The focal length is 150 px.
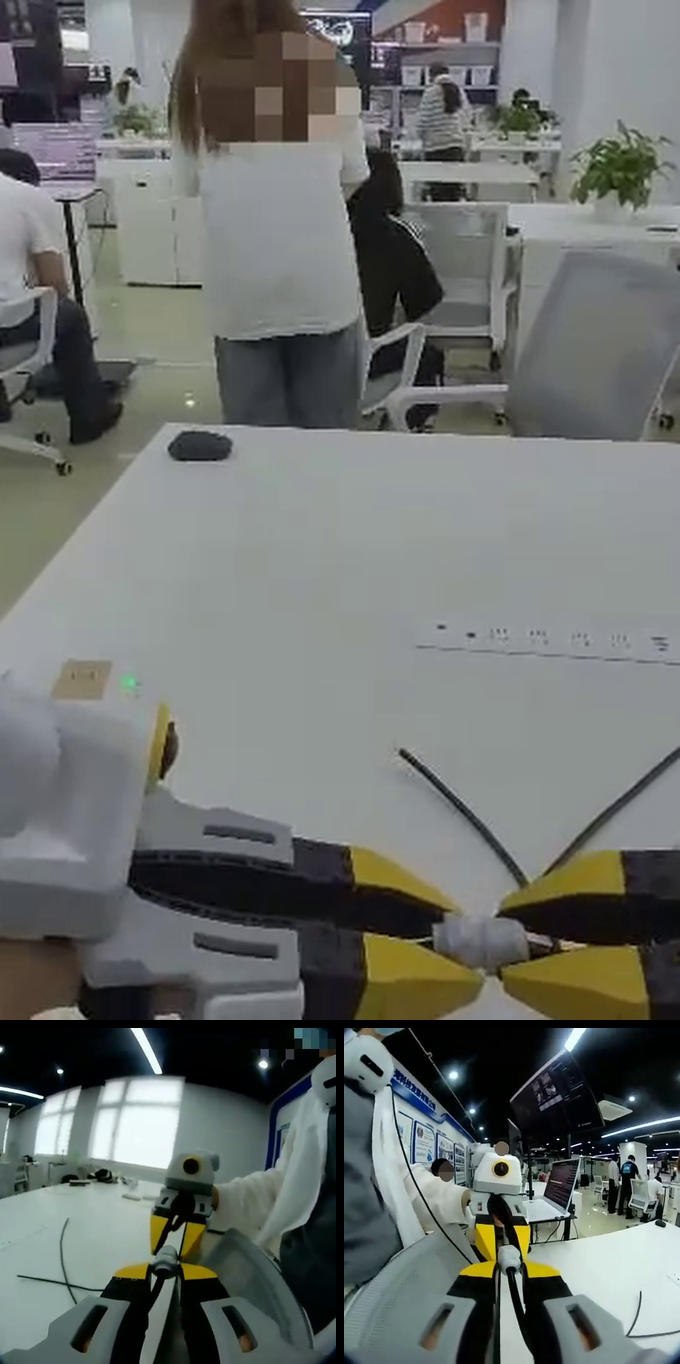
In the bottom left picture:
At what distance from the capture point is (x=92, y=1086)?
2208mm

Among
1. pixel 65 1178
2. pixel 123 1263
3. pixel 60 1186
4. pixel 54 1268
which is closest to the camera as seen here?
pixel 54 1268

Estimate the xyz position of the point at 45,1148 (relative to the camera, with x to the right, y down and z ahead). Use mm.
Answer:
(-3095, -1229, 2639)

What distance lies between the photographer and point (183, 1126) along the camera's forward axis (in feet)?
7.301

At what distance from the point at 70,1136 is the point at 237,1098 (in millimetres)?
3391

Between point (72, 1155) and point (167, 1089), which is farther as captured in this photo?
point (72, 1155)

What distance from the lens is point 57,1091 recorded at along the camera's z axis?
2.273 meters

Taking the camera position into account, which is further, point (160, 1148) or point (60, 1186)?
point (160, 1148)

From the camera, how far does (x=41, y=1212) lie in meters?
0.575

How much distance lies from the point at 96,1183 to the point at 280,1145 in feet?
8.244

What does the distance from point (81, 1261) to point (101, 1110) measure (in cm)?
288.4

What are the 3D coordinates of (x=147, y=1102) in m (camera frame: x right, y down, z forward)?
(-0.352, -1.645, 2.217)

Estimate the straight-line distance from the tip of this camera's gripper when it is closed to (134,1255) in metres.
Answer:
0.415

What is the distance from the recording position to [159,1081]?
2094mm

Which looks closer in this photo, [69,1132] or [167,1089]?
[167,1089]

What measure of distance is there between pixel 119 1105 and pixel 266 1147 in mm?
2744

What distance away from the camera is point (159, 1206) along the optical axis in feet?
0.639

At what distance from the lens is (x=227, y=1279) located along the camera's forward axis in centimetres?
24.5

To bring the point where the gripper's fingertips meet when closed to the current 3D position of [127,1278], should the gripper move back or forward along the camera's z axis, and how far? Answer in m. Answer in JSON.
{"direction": "back", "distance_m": 0.035}

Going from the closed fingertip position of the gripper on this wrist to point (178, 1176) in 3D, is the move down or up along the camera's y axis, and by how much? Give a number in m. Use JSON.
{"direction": "up", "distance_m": 0.089}

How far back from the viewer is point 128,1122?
91.83 inches

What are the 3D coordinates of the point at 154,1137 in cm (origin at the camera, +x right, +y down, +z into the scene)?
(-22.5, -98.1, 234.3)

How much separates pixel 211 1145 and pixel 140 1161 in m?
1.202

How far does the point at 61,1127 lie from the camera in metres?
2.486

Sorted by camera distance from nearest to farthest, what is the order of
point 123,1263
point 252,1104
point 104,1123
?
point 123,1263, point 252,1104, point 104,1123

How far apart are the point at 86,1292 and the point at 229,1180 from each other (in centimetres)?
241.5

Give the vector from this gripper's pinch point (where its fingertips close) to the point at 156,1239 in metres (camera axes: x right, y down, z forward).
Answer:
(-0.011, -0.014, 0.032)
